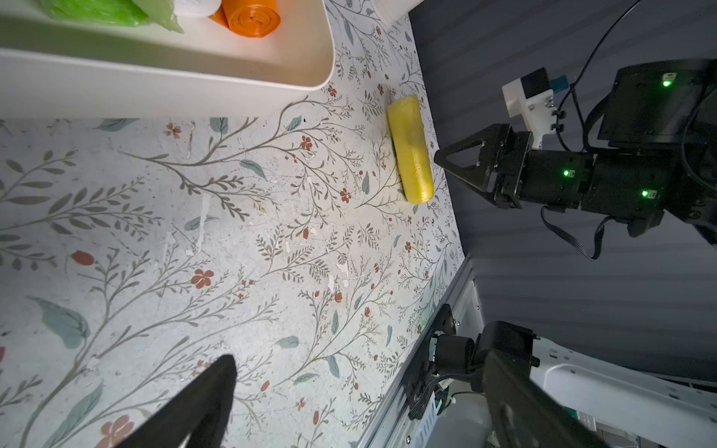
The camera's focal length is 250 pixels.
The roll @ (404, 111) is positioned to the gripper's right.
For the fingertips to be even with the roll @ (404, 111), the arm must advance 357 mm.
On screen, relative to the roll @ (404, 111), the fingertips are lower.
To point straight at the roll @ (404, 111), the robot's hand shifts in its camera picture up.
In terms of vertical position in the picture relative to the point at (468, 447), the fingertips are further up.
